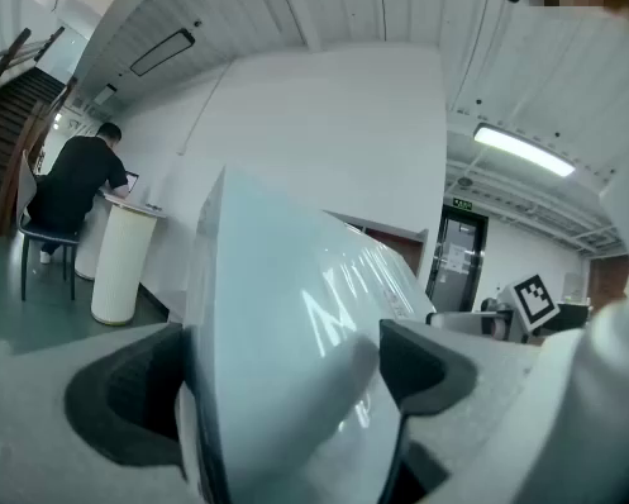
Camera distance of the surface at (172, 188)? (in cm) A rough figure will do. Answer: Its depth is about 130 cm.
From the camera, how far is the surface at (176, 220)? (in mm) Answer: It's about 1243 mm away.
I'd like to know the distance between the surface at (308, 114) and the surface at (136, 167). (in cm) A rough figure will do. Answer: It's about 209 cm.
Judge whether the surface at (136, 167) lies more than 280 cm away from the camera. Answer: nope
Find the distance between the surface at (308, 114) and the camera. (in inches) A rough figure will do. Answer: Its depth is about 43 in.
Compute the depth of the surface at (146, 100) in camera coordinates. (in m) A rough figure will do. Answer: Estimated at 1.79 m.
